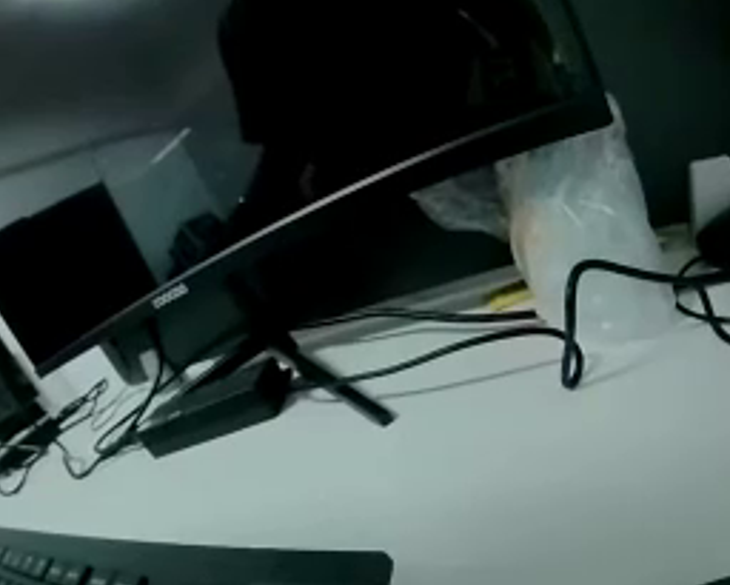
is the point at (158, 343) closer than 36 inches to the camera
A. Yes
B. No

A

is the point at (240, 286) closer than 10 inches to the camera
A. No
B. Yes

A

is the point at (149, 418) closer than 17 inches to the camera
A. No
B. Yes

B

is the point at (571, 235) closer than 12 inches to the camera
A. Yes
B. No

A

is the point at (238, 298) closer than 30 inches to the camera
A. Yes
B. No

A

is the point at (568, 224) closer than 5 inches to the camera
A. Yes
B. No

B

